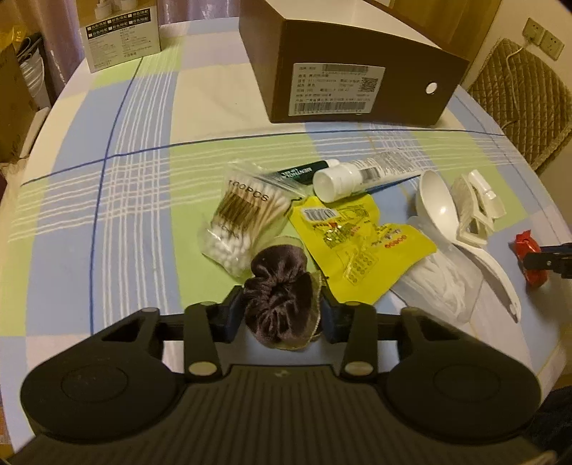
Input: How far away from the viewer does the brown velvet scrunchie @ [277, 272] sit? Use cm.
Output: 14.0 cm
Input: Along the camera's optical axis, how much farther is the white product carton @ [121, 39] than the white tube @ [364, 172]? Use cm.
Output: 7.2 cm
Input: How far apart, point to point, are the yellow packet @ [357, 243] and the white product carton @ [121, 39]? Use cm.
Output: 44.8 cm
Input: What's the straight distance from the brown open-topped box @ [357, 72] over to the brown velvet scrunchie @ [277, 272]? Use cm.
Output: 21.0 cm
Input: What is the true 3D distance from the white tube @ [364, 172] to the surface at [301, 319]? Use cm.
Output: 14.0 cm
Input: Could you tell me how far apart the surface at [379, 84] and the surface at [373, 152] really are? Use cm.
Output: 7.6 cm
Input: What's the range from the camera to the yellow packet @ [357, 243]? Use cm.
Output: 17.1 cm
